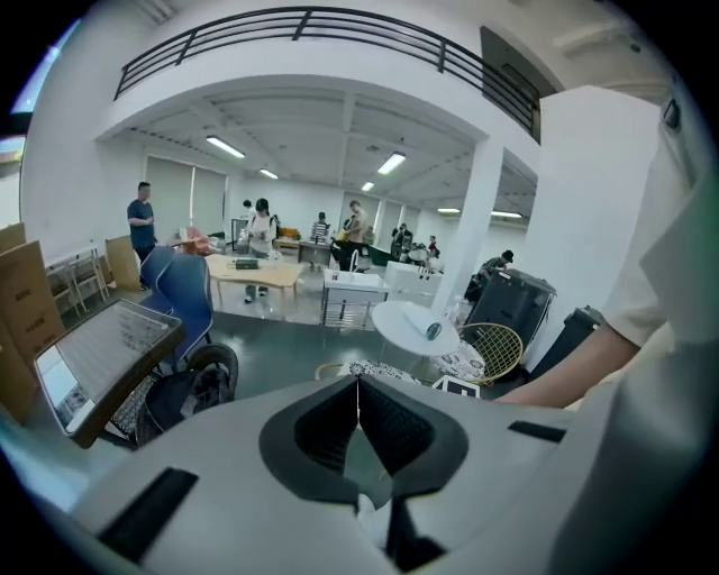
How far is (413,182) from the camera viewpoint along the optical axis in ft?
13.246

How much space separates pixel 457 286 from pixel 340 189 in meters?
5.221

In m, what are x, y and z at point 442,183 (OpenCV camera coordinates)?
(2.068, -2.650, 3.592)

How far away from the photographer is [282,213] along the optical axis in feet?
17.373

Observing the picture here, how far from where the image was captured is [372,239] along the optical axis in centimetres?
610.0

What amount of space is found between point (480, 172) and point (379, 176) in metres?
3.491

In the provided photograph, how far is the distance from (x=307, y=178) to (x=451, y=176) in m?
4.332

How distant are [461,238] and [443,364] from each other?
57.54 inches

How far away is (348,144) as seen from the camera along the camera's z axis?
2.637m

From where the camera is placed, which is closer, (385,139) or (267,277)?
(267,277)

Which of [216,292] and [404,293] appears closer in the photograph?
[216,292]

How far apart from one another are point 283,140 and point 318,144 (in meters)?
0.723

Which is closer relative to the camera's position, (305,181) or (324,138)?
(324,138)

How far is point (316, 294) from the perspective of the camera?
310.1 centimetres

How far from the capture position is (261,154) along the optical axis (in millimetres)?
3176

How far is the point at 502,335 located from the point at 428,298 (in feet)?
10.625

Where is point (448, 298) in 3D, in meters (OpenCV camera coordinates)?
(1.050, 0.101, 1.854)

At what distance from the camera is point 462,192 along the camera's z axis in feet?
12.354

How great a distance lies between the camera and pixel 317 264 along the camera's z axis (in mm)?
4346

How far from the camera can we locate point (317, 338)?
162.0cm

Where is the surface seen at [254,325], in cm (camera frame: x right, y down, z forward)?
(-108.8, 37.1, 158.9)

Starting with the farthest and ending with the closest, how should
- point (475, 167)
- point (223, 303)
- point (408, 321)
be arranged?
point (223, 303)
point (475, 167)
point (408, 321)

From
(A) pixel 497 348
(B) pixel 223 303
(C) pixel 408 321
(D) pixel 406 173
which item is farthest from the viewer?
(D) pixel 406 173
